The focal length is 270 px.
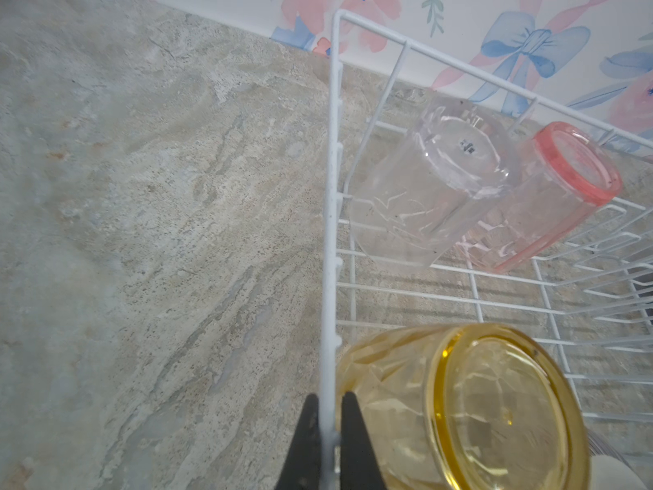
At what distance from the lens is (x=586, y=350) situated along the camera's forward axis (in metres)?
0.28

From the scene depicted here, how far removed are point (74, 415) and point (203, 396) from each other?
0.06 metres

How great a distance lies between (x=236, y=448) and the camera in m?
0.16

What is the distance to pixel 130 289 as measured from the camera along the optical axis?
0.18 metres

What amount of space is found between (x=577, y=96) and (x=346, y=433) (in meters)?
0.60

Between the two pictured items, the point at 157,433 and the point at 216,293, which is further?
the point at 216,293

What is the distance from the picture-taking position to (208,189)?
222 mm

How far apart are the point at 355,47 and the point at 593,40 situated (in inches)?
12.59

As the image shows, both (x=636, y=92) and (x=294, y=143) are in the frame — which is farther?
(x=636, y=92)

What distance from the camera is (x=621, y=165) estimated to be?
468mm

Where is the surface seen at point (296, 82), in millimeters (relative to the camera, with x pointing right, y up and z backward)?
(-33, 166, -305)

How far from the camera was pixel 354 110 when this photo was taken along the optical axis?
0.32m

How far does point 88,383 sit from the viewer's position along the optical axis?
6.00 inches

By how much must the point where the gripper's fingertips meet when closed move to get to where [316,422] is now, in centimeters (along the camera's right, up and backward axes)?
(-0.3, 0.6, 1.6)

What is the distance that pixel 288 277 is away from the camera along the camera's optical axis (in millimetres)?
212

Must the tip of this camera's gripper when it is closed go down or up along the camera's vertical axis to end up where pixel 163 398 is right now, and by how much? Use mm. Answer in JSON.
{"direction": "down", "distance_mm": 31}

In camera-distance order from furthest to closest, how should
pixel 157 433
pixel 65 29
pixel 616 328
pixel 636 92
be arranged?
pixel 636 92 > pixel 616 328 > pixel 65 29 > pixel 157 433

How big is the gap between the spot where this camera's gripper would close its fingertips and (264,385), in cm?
9.9

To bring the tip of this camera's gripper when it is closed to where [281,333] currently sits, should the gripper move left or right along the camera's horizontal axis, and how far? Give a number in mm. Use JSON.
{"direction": "left", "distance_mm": 32}

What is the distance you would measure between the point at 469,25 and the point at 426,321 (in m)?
0.35

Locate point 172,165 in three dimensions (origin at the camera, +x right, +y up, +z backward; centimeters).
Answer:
(-12.4, 5.9, -22.1)

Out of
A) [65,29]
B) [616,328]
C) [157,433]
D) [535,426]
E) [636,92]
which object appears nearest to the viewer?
[535,426]

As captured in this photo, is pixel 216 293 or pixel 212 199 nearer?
pixel 216 293

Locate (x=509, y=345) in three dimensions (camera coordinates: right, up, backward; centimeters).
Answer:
(6.8, -3.5, -10.1)

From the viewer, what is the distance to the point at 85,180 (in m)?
0.20

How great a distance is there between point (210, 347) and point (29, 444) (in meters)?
0.09

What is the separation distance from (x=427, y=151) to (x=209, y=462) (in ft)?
0.66
